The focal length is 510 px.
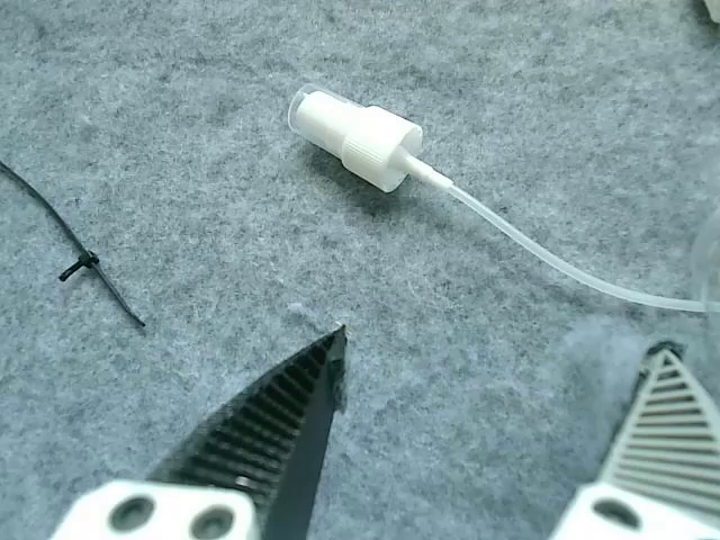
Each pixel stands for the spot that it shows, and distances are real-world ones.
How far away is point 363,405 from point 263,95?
0.378ft

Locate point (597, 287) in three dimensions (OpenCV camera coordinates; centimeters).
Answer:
(6.9, 0.5, 14.8)

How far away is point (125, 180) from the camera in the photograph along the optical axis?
18.6 centimetres

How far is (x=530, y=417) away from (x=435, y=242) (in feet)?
0.19

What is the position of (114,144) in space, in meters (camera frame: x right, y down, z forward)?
(-0.092, -0.046, 0.191)

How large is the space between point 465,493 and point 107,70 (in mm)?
199

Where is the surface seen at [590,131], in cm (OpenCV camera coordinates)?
(7.3, -4.3, 16.1)

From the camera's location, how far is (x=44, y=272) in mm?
181

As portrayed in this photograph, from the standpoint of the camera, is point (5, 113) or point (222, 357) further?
point (5, 113)

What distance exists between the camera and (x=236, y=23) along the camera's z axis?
0.644 ft

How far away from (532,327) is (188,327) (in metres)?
0.11

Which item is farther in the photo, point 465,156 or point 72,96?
point 72,96

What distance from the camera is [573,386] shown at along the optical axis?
0.14 m

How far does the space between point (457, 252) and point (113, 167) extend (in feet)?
0.42

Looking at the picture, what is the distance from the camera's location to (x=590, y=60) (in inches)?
6.59

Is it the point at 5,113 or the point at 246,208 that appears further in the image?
the point at 5,113

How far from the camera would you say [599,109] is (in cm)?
16.2

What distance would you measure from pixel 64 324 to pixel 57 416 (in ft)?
0.10

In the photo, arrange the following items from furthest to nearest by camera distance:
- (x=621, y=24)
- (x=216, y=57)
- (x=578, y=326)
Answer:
(x=216, y=57), (x=621, y=24), (x=578, y=326)

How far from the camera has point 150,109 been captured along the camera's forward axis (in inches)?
7.57

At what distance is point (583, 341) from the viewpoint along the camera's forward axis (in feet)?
0.47

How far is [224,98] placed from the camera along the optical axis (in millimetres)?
188

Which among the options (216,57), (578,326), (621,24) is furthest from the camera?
(216,57)
